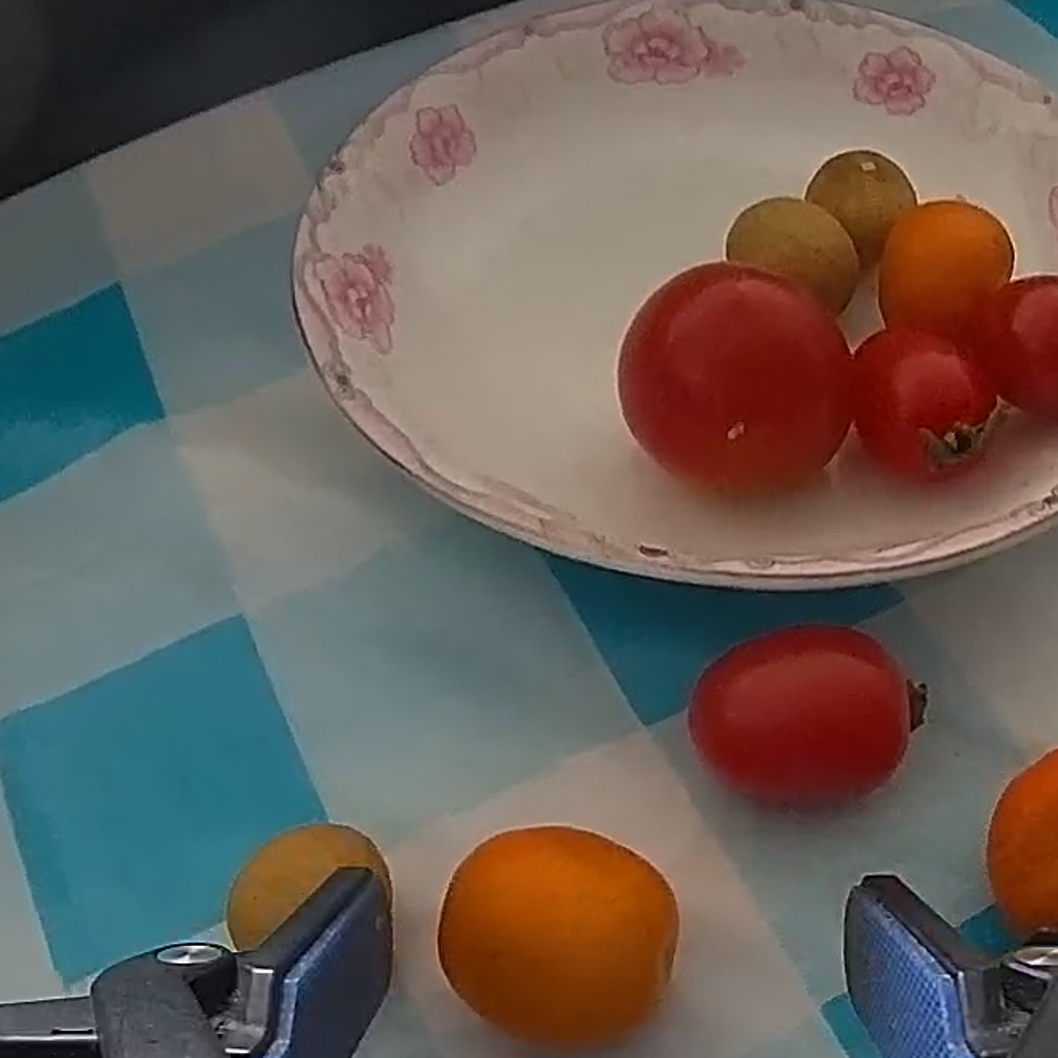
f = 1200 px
### Hey, quick question: would the red fruit at (730, 361) be too wide for the gripper if the fingers open to 2 cm? (Y/N)
Y

### relative to the plate at (489, 231), is the red fruit at (730, 361) left or right in the picture?
Right

### With the blue checked cloth at (116, 614) as the reference, is the small brown-green round fruit at (792, 238) to its left or right in the image?
Right

